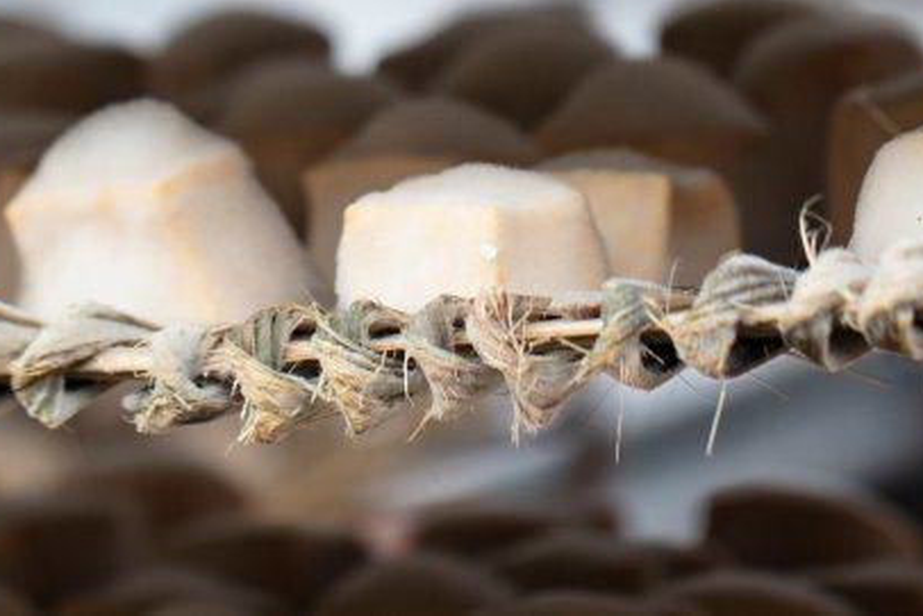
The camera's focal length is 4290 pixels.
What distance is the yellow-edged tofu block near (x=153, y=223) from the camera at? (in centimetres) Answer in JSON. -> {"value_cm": 58.2}
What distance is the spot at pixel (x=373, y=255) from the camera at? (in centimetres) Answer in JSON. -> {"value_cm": 55.1}
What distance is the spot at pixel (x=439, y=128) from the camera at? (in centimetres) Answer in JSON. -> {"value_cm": 62.2}
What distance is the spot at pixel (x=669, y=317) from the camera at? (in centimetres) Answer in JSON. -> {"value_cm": 51.3}
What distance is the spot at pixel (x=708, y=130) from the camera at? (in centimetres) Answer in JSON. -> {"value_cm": 63.1}
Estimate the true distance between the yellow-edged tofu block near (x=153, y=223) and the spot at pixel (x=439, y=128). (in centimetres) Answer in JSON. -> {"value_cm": 6.0}
